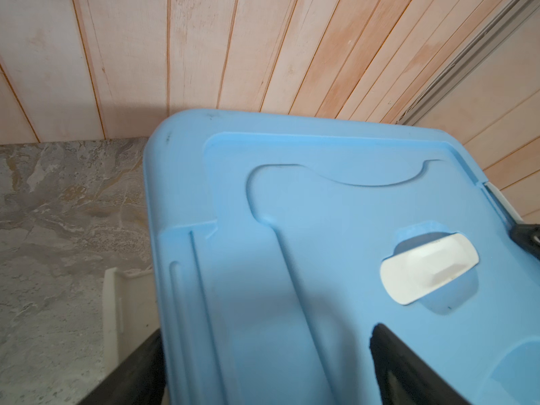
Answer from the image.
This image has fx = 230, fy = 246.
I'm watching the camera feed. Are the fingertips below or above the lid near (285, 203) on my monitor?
Below
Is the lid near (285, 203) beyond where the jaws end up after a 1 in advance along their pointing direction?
Yes
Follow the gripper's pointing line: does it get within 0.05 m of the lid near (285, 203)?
Yes
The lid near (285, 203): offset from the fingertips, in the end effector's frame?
Right 0.4 in, up 1.3 in, forward 2.1 in
